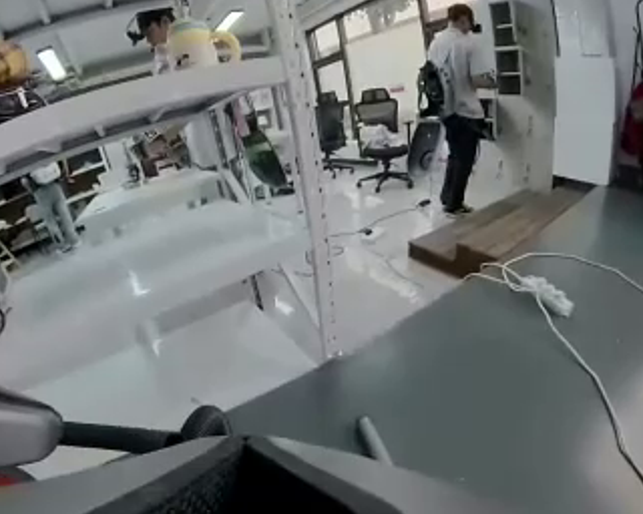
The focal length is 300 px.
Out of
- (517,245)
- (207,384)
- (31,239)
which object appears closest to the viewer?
(207,384)

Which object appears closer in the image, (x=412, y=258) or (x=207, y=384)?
(x=207, y=384)

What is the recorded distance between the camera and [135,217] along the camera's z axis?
102.1 cm

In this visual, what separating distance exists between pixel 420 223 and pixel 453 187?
53.4 cm

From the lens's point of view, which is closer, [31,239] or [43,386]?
[43,386]

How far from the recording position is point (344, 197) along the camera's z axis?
3.56 m

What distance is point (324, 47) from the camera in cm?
523.7

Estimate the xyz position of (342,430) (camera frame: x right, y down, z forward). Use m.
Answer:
(0.061, 0.387, 0.629)

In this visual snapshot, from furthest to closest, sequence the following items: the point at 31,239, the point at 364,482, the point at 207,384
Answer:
1. the point at 31,239
2. the point at 207,384
3. the point at 364,482

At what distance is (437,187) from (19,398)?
3.76m

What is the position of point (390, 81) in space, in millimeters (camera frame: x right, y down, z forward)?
(1128, -2647, 4388)

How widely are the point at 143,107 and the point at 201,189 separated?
75.2 cm

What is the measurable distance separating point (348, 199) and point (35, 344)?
3.26 meters

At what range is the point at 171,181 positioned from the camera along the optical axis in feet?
4.08

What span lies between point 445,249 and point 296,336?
109.8 cm

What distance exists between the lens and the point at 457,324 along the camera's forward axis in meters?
0.92

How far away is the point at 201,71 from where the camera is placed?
464 mm

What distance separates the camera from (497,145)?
305.9 cm

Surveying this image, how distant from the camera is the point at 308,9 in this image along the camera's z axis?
4.67m

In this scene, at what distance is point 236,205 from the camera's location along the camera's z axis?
100.6cm

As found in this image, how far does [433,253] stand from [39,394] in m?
2.17

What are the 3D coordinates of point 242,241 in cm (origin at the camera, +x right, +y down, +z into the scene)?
(-18.4, -3.7, 69.4)

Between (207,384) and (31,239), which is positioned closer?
(207,384)
